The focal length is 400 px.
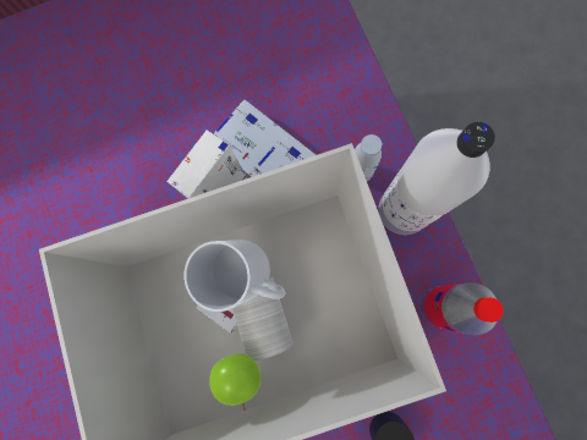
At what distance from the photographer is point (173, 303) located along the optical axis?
0.671 metres

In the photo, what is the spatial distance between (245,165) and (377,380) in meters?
0.395

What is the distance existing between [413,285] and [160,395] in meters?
0.459

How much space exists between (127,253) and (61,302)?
144 mm

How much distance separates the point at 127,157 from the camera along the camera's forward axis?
73.1 cm

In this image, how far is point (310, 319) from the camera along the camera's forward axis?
655mm

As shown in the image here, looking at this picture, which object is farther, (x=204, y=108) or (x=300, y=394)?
(x=204, y=108)

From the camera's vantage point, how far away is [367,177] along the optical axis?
0.674m

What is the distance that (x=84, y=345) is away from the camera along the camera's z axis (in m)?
0.489

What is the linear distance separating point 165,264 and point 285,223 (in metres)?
0.221

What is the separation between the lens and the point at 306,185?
57.2 cm

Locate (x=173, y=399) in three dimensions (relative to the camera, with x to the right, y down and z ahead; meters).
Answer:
(-0.199, 0.296, 0.639)

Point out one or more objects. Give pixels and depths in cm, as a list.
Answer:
- box (259,141): 68.3 cm
- mug (226,275): 56.1 cm
- bottle (461,308): 51.2 cm

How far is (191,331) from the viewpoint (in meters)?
0.660

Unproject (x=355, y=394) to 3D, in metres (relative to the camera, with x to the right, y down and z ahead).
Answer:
(0.081, 0.228, 0.510)

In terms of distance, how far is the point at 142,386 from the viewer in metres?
0.593
